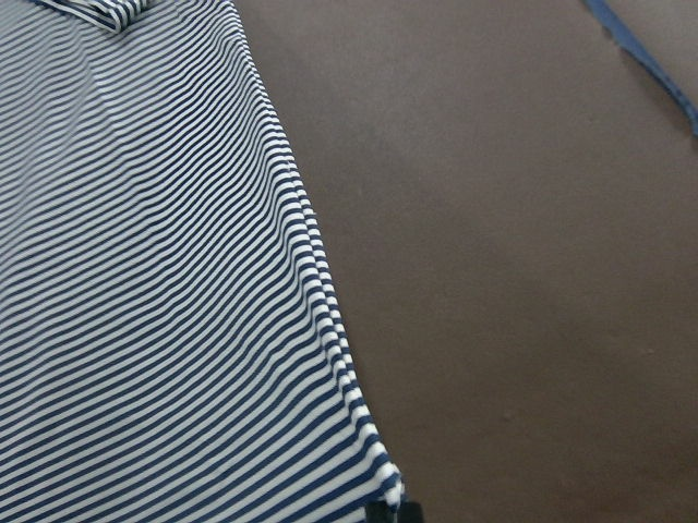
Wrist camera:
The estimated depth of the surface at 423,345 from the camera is 26.8 centimetres.
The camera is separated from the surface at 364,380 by 26.9 centimetres.
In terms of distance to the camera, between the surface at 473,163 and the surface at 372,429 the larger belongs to the surface at 473,163.
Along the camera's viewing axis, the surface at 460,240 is 27.9 centimetres out.
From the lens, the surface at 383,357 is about 27.0 centimetres away.
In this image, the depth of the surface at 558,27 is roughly 30.1 centimetres.
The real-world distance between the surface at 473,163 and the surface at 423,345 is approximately 10.8 centimetres.
